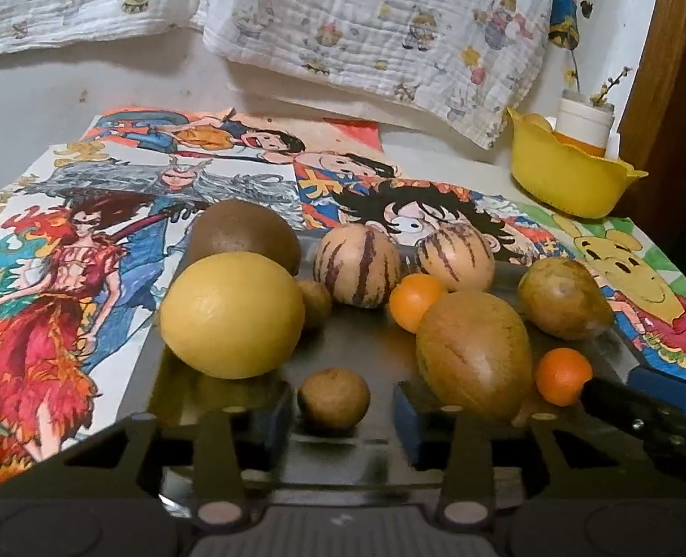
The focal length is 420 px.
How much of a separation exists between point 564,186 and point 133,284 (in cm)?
50.9

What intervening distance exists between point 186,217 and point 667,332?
0.45 metres

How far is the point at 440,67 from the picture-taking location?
0.51 m

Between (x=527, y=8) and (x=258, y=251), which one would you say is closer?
(x=258, y=251)

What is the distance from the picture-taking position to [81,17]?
379mm

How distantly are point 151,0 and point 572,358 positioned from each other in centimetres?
54.8

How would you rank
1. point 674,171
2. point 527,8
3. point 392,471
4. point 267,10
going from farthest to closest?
point 674,171
point 527,8
point 267,10
point 392,471

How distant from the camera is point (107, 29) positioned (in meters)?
0.39

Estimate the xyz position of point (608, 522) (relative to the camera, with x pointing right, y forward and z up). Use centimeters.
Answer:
(4.2, 4.8, -3.8)

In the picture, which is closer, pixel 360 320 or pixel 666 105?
pixel 360 320

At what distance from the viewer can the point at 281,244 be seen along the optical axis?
0.739ft

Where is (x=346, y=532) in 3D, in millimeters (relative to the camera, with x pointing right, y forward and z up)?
(1, 54, -37)

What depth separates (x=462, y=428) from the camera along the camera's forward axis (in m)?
0.09

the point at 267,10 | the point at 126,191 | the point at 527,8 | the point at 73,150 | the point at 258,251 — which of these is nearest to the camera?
the point at 258,251

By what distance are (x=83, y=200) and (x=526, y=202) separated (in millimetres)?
521

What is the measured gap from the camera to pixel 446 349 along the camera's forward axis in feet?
0.58

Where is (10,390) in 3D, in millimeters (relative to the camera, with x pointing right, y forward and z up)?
(-157, 146, -51)

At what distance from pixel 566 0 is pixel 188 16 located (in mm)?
559

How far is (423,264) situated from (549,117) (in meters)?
0.49

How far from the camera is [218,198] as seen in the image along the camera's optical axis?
33.6cm

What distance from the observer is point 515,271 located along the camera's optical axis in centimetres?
31.8

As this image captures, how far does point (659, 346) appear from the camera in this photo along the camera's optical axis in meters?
0.26

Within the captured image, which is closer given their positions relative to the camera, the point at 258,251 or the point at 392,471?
the point at 392,471
